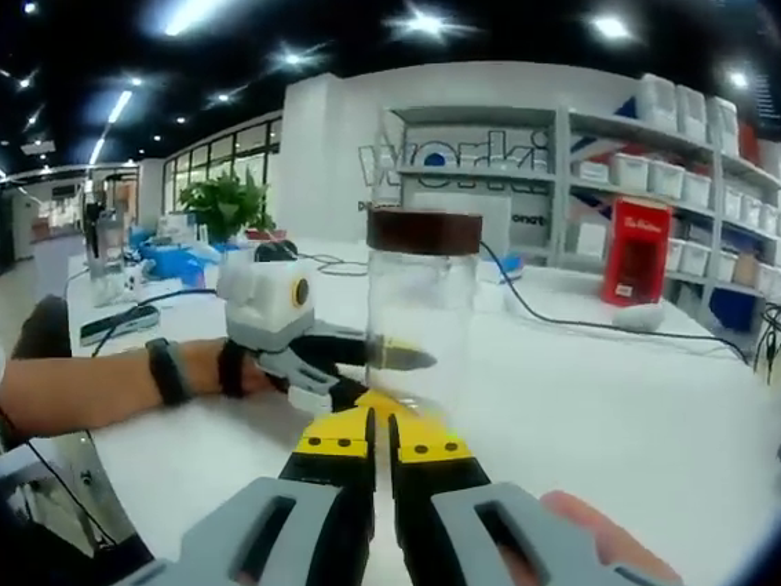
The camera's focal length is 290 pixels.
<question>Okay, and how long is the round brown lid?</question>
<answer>Best guess, 7 centimeters.</answer>
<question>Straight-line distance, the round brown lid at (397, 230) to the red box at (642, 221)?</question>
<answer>About 67 centimeters apart.</answer>
